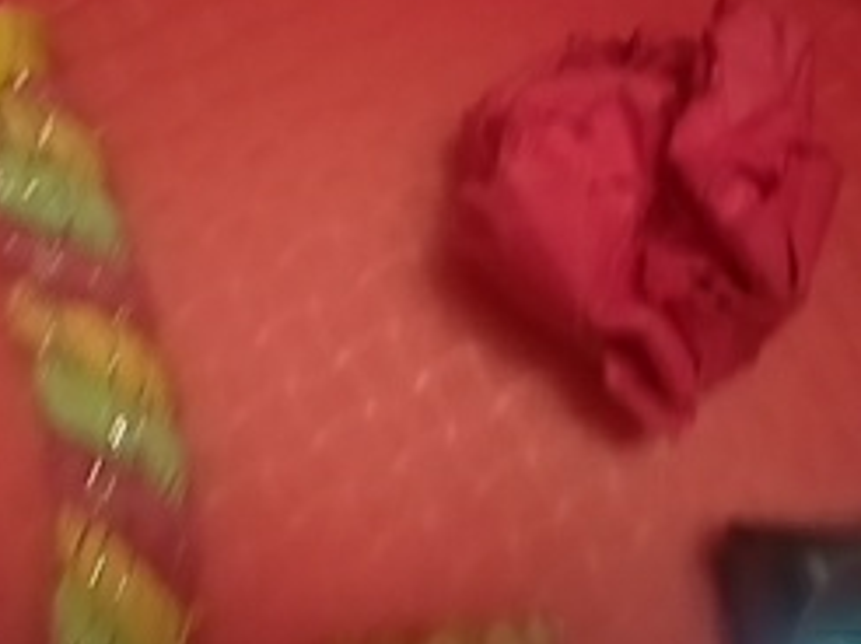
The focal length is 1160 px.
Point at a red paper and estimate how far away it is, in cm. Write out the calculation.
Location: (656, 208)
Opposite edges: (526, 330), (797, 33)
Apparent size = √((797 − 526)² + (330 − 33)²) = 402 px
True size ≈ 5.1 cm
Depth = focal length × true size ÷ apparent size = 1160 × 5.1 ÷ 402 = 14.7 cm
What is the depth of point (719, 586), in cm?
16.2
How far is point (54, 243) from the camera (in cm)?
15.6
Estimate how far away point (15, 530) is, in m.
0.16
